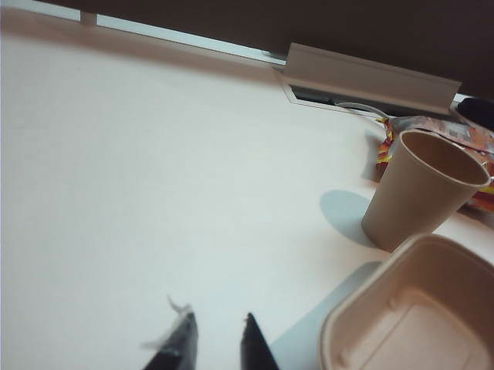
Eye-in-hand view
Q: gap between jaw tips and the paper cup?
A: The fingertips are 23.7cm from the paper cup.
